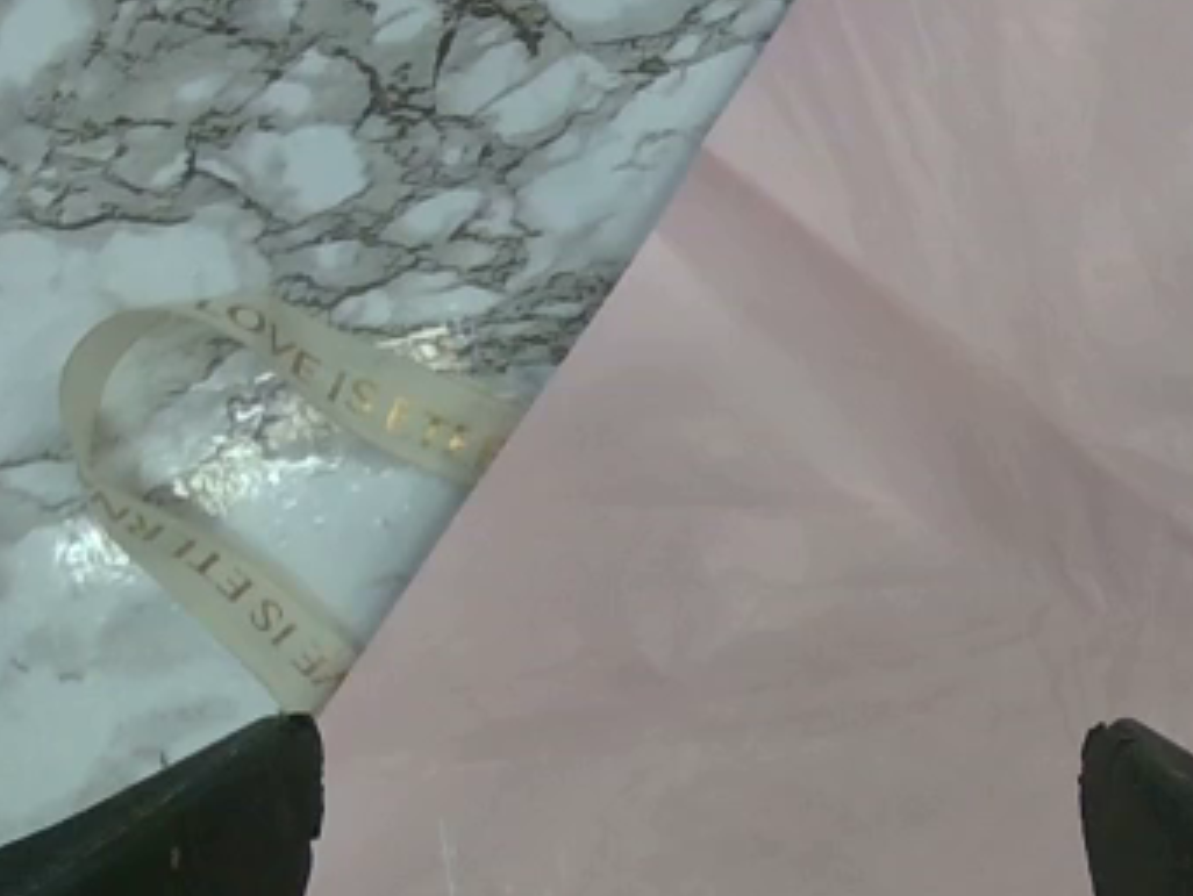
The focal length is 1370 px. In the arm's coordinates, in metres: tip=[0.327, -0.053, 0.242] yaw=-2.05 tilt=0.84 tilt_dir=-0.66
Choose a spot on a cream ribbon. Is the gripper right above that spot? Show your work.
Cream ribbon: at (430, 420)
Where the gripper would land: (568, 610)
Offset right in the image ≈ -0.035 m
Offset up in the image ≈ 0.050 m
Image right, in the arm's axes = (cos(yaw), sin(yaw)) = (cos(-2.05), sin(-2.05)) = (-0.461, -0.887)
Image up, in the arm's axes = (-sin(yaw), cos(yaw)) = (0.887, -0.461)
Move = offset right × image right + offset up × image up = -0.035 × (-0.461, -0.887) + 0.050 × (0.887, -0.461) = (0.060, 0.008) m
New position = tip + move = (0.327, -0.053) + (0.060, 0.008) = (0.387, -0.045) m
Distance to move = √(0.060² + 0.008²) = 0.061 m
Lined up (within 0.02 m)? 0.061 ≥ 0.02, so no
